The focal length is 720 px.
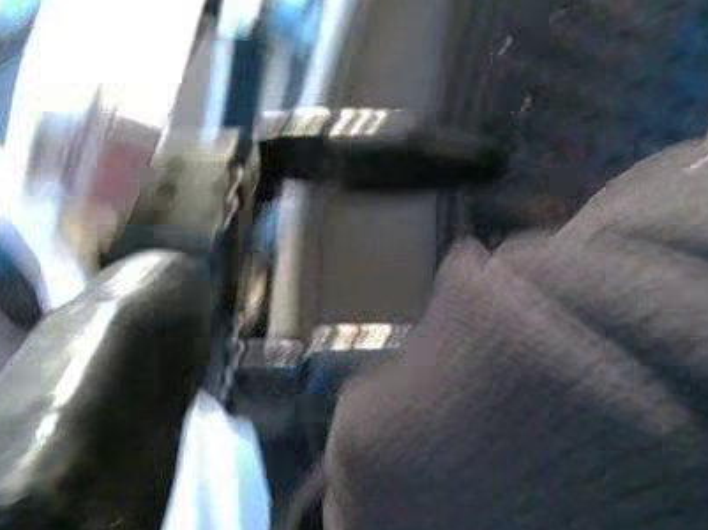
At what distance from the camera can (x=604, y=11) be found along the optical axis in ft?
1.412

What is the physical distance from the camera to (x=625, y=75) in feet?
1.540

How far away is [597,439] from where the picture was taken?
6.4 centimetres

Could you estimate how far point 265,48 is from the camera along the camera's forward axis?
0.281 meters

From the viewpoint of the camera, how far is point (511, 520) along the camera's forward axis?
0.233ft

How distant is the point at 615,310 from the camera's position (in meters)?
0.066

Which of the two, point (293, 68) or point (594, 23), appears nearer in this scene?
point (293, 68)

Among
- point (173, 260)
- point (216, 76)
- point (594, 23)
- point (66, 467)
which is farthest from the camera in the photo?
point (594, 23)

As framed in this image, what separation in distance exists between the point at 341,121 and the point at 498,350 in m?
0.183

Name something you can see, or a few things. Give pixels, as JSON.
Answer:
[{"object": "dark garment", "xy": [662, 414]}]

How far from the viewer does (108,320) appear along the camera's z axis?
0.074 metres

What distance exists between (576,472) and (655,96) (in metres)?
0.489

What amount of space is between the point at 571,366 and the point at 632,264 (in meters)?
0.011

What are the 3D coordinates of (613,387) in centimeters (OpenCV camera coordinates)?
(2.4, 1.1, 6.4)

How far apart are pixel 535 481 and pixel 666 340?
18mm

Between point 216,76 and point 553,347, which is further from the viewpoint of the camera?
point 216,76

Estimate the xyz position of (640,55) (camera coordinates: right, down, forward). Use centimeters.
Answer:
(19.3, -14.1, 46.7)

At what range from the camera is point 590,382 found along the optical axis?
0.213 ft
